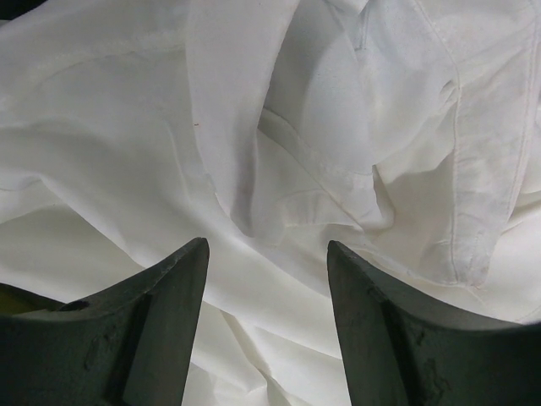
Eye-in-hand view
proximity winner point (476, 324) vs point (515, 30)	Point (476, 324)
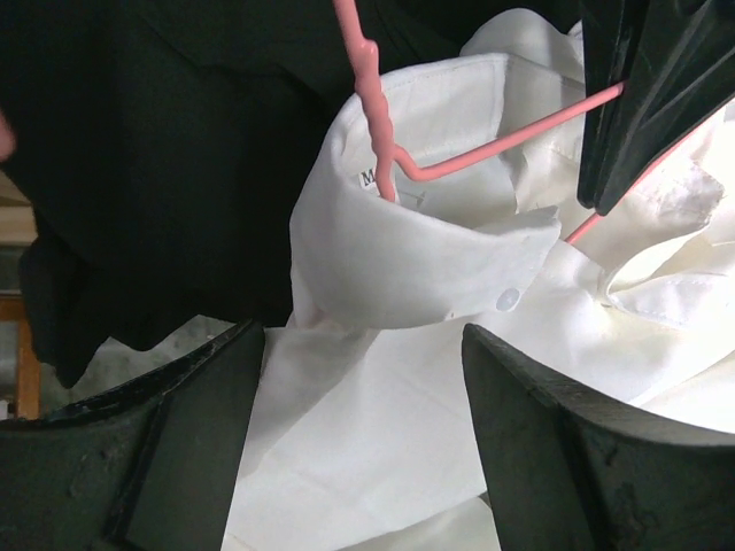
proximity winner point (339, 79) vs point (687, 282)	Point (339, 79)
